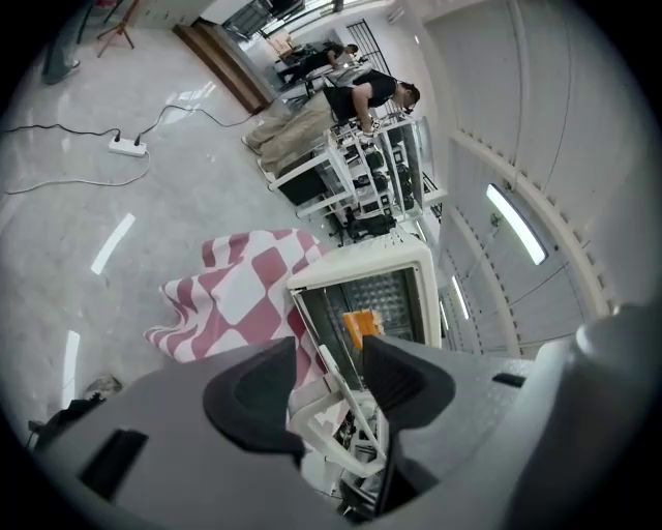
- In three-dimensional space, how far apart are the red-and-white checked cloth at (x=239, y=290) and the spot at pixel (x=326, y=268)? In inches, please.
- 5.8 in
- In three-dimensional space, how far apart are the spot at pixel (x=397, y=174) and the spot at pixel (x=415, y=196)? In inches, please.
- 38.3 in
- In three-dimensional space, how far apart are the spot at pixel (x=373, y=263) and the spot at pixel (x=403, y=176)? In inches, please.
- 110.5 in
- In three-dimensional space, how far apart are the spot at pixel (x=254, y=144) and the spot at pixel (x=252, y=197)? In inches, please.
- 24.6 in
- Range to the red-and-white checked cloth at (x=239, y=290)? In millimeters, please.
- 215 mm
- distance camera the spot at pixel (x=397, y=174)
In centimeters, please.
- 221.6 cm
